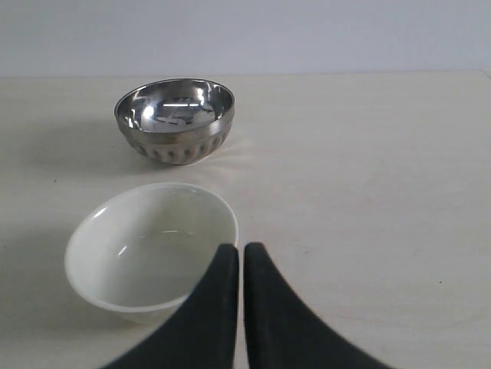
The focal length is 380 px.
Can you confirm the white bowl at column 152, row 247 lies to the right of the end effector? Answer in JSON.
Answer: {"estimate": false}
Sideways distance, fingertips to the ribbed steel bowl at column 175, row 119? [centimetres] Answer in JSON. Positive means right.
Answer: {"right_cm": -8.1}
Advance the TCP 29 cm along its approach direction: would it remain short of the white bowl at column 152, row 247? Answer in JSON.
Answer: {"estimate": false}
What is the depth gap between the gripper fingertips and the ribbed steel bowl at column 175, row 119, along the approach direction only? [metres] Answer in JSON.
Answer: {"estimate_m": 0.360}
